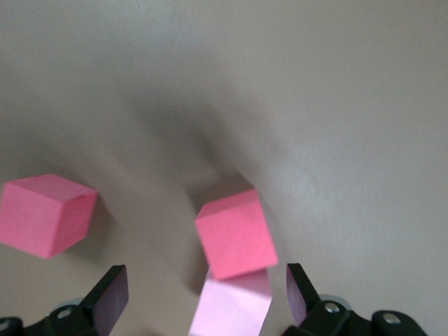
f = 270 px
Forward distance along the gripper's axis, fingertips to the pink matte foam cube at (x=45, y=209)? A rough figure will do.
9 cm.
Determine whether the pink block at (x=232, y=227) is within 20 cm of the end-effector fingertips.
Yes.
which way to nudge the arm for the pink matte foam cube at (x=45, y=209), left or right
Left.
